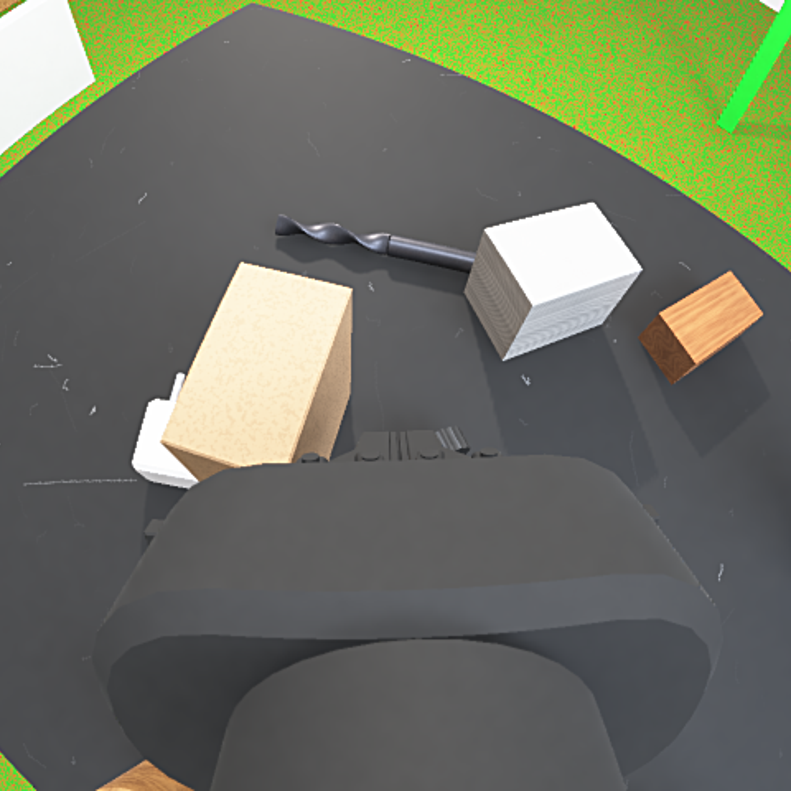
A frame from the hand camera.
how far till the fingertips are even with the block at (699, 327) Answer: about 10.8 cm
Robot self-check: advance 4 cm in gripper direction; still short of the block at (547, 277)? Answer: yes
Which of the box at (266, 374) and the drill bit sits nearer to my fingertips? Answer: the box
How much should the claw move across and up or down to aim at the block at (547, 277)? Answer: right: 6.7 cm, then up: 4.1 cm
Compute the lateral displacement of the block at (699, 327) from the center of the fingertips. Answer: right: 16.4 cm
